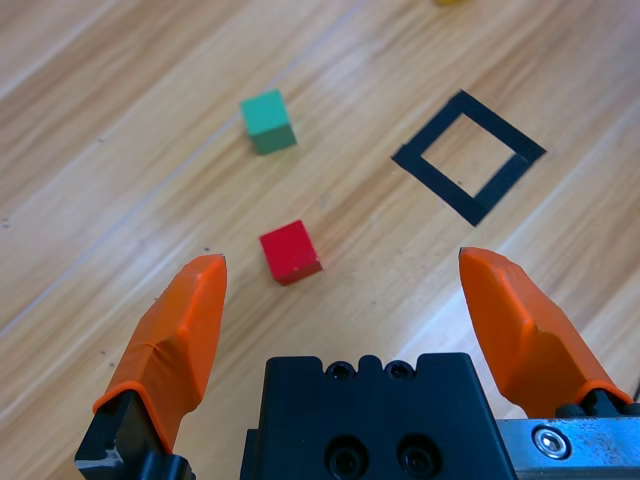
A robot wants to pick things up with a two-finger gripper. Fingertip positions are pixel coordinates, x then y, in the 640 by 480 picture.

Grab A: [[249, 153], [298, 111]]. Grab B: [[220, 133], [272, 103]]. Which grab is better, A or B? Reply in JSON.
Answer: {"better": "A", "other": "slips"}

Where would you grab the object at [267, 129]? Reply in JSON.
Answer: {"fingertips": [[243, 140], [301, 119]]}

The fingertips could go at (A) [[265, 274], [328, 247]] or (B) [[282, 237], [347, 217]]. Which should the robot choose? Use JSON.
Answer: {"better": "A", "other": "finger_hits_object"}

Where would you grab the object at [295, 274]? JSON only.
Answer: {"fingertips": [[264, 270], [326, 243]]}

